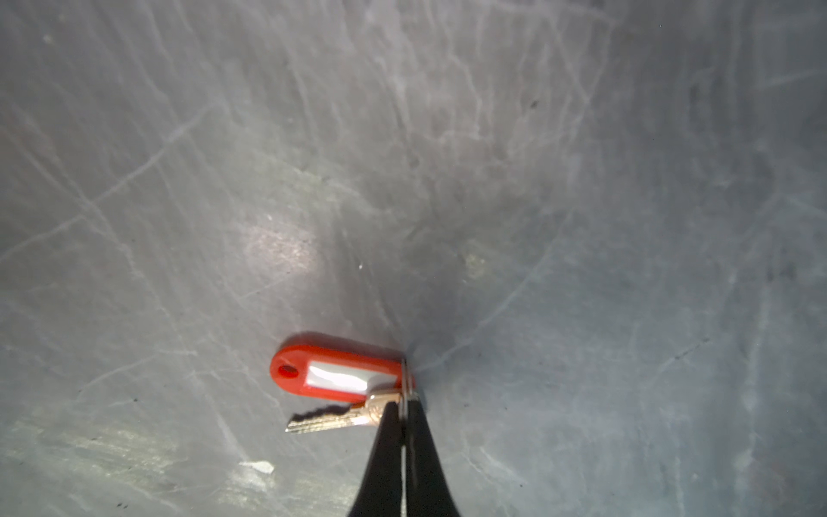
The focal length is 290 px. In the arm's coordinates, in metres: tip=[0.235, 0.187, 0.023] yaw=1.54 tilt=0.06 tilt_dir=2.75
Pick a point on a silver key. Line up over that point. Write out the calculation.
Silver key: at (366, 413)
Spot straight below the gripper: (399, 391)
Offset right in the picture ≈ -0.012 m
Offset up in the picture ≈ -0.010 m
Picture right, in the arm's axes = (cos(yaw), sin(yaw)) = (cos(1.54), sin(1.54)) = (0.031, 1.000)
Picture up, in the arm's axes = (-sin(yaw), cos(yaw)) = (-1.000, 0.031)
Move = offset right × picture right + offset up × picture up = -0.012 × (0.031, 1.000) + (-0.010) × (-1.000, 0.031) = (0.010, -0.012) m
Goal = tip + move = (0.235, 0.187) + (0.010, -0.012) = (0.245, 0.175) m
Length of the move = √(0.010² + (-0.012)²) = 0.016 m
Already lined up (within 0.02 m)? 0.016 < 0.02, so yes
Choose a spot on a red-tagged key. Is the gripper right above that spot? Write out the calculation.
Red-tagged key: at (320, 372)
Spot straight below the gripper: (399, 391)
Offset right in the picture ≈ -0.026 m
Offset up in the picture ≈ 0.009 m
Picture right, in the arm's axes = (cos(yaw), sin(yaw)) = (cos(1.54), sin(1.54)) = (0.031, 1.000)
Picture up, in the arm's axes = (-sin(yaw), cos(yaw)) = (-1.000, 0.031)
Move = offset right × picture right + offset up × picture up = -0.026 × (0.031, 1.000) + 0.009 × (-1.000, 0.031) = (-0.010, -0.026) m
Goal = tip + move = (0.235, 0.187) + (-0.010, -0.026) = (0.225, 0.161) m
Length of the move = √((-0.010)² + (-0.026)²) = 0.028 m
Lined up (within 0.02 m)? 0.028 ≥ 0.02, so no
